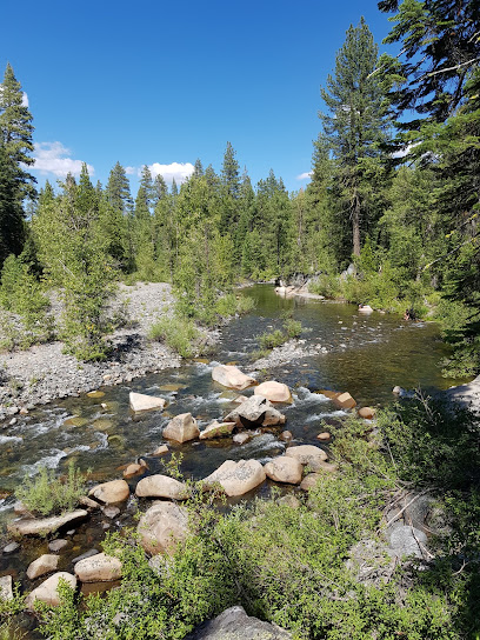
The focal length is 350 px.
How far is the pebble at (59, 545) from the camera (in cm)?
650.8
